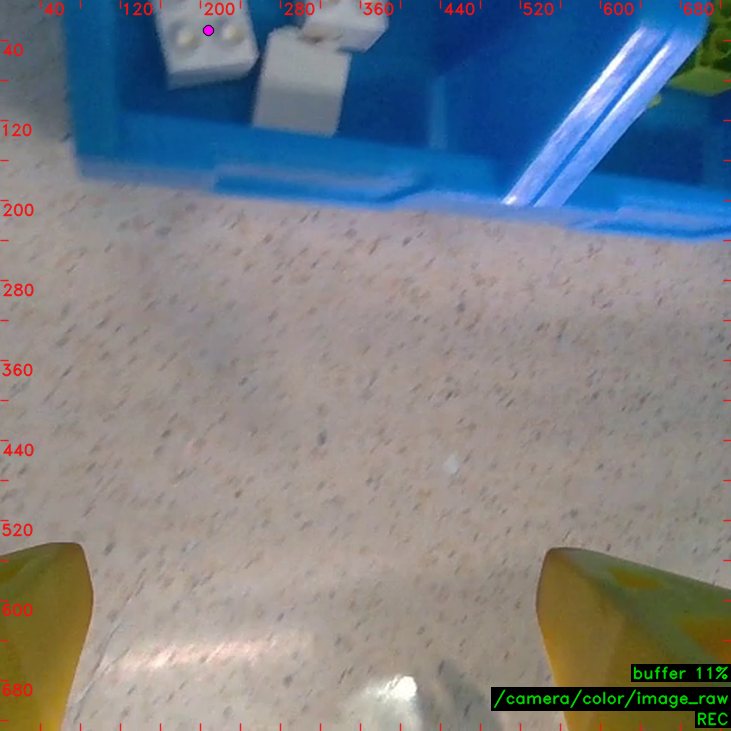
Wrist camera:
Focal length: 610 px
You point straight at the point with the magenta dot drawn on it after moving 3.8 cm left and 7.8 cm up.
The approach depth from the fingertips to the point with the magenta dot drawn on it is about 17.1 cm.
